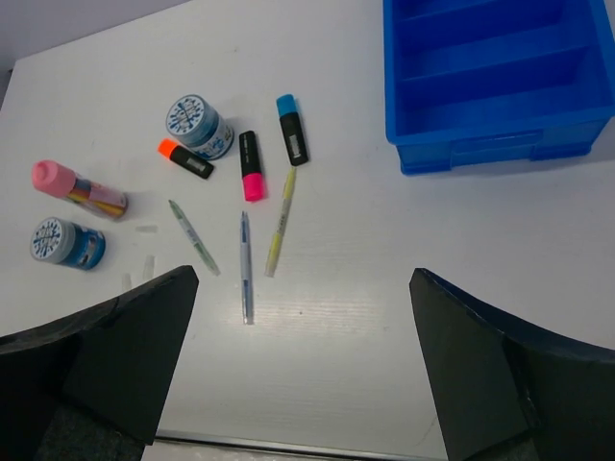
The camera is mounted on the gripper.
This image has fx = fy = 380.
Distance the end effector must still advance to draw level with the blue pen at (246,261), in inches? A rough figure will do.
7 inches ahead.

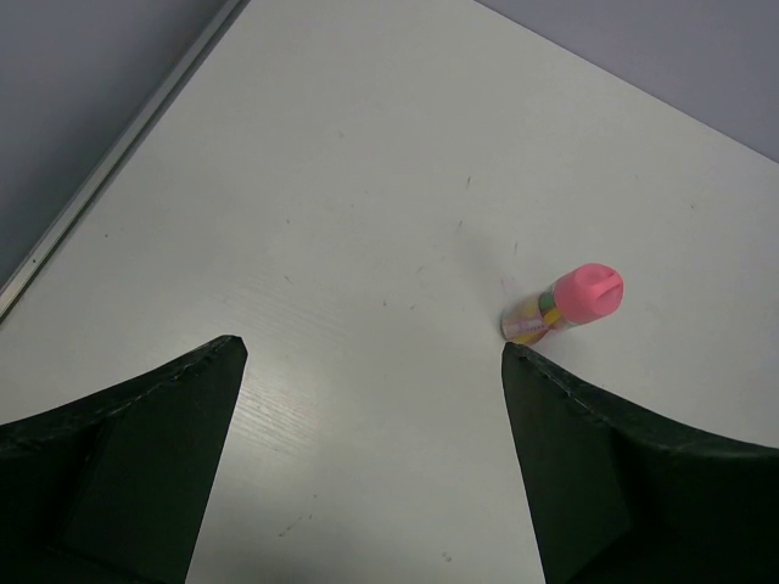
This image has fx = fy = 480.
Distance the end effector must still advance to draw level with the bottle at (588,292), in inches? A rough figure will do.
6 inches ahead.

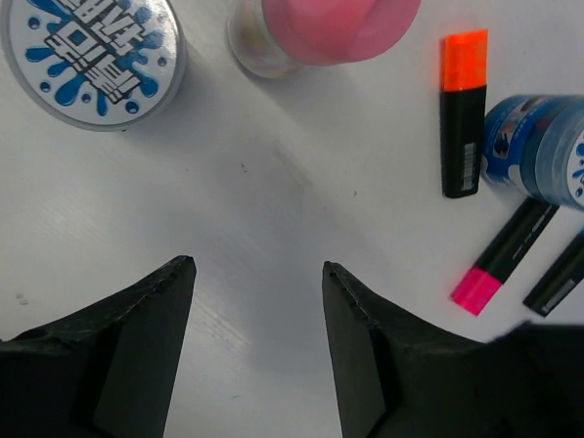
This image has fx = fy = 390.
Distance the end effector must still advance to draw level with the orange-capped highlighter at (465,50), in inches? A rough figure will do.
6 inches ahead.

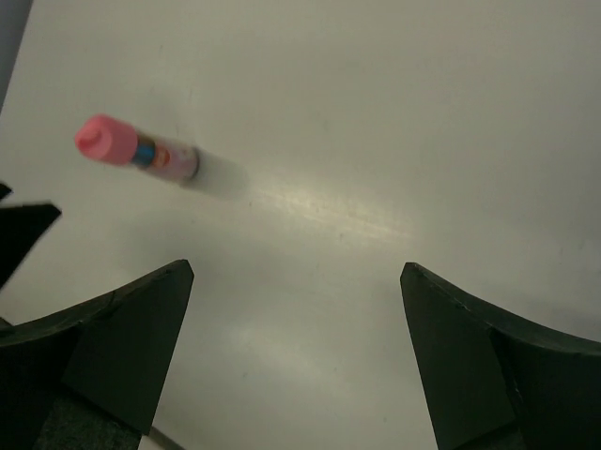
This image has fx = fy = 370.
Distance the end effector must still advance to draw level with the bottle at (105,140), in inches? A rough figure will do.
7 inches ahead.

